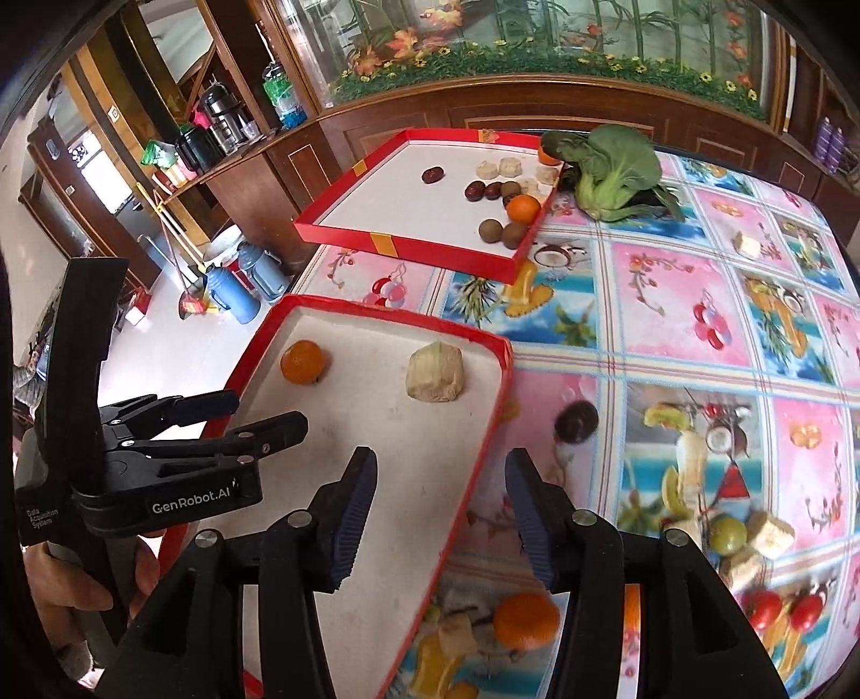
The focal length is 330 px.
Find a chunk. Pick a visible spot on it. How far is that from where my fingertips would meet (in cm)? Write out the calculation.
Where the fingertips would meet: at (441, 461), depth ~ 12.9 cm
Chunk: at (433, 371), depth ~ 20.0 cm
Ahead = object depth - fingertip depth = 20.0 - 12.9 = 7.1 cm
Right of the fingertips ~ -0.4 cm
Down from the fingertips ~ -3.6 cm
Straight-line distance = sqrt(ahead**2 + right**2 + down**2) = sqrt(7.1**2 + (-0.4)**2 + (-3.6)**2) = 8.0 cm
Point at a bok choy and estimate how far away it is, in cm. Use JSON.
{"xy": [612, 173], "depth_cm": 24.0}
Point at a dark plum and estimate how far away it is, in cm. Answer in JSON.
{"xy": [575, 422], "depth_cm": 18.1}
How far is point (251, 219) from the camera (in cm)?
124.2
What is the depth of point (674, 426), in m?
0.182
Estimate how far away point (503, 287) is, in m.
0.268
